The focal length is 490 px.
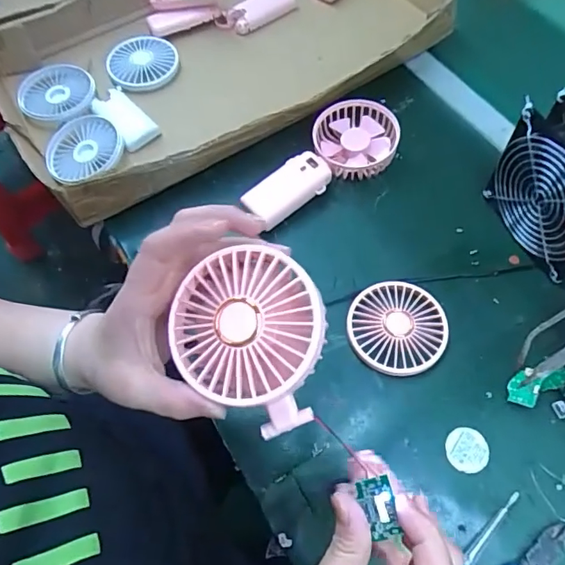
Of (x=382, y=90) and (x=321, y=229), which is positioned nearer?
(x=321, y=229)

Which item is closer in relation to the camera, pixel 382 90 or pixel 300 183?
pixel 300 183

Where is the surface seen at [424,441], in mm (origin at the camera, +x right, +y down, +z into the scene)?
(116, 130, 404)

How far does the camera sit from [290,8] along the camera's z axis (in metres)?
0.641

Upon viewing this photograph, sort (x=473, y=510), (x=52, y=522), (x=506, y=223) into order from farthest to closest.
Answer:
(x=506, y=223) → (x=473, y=510) → (x=52, y=522)

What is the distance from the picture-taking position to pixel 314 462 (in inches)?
15.98

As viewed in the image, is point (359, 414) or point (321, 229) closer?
point (359, 414)

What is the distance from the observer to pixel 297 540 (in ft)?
1.248

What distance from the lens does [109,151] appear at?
1.777 ft

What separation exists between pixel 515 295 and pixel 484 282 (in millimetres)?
30

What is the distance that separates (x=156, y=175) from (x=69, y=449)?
28.3cm

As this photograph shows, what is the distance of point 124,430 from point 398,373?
0.759 feet

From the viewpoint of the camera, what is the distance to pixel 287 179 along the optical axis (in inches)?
19.88

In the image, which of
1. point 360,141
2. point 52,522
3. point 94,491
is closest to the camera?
point 52,522

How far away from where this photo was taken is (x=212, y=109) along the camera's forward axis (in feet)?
2.539

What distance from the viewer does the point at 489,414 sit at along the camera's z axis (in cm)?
41.3

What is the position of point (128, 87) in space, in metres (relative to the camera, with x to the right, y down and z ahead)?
(-0.181, -0.229, 0.580)

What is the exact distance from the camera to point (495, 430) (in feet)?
1.340

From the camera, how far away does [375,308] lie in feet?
1.486

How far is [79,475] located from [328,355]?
8.82 inches

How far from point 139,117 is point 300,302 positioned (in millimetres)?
391

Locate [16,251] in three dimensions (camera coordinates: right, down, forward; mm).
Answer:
(-672, -78, 1250)

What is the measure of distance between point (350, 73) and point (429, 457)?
389 millimetres
